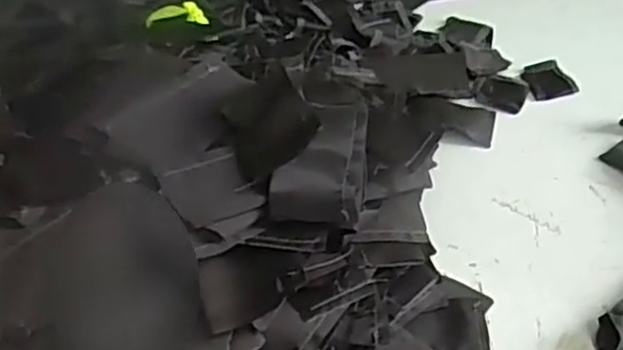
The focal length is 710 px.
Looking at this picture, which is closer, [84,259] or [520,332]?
[84,259]

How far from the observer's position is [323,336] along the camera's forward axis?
0.44 metres

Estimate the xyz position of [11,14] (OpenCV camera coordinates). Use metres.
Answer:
(-0.262, -0.141, 0.713)

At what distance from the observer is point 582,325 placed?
1.581 ft

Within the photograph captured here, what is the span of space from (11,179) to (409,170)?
0.24 metres

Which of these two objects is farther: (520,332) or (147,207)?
(520,332)

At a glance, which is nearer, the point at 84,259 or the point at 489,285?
the point at 84,259

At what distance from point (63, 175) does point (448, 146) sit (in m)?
0.33

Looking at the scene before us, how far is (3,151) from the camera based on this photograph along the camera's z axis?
44.2cm

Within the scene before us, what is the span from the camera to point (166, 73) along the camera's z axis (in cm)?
52.4

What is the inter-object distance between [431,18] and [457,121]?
0.19 meters

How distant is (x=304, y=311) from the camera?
0.45 m

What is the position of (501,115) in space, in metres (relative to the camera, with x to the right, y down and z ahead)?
(0.184, -0.058, 0.672)

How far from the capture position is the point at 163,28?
2.210 feet

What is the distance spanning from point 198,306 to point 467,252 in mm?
227

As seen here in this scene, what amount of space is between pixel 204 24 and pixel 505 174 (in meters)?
0.30

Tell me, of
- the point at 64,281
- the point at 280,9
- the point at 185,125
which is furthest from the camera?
the point at 280,9

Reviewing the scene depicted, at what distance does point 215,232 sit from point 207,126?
0.299 ft

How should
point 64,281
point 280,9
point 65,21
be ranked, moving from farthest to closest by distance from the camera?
1. point 280,9
2. point 65,21
3. point 64,281

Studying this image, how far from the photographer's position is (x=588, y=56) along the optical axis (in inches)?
28.64

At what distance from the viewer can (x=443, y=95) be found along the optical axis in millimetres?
688

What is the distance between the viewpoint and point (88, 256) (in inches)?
16.33

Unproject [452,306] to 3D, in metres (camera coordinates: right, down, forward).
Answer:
(0.102, 0.095, 0.497)
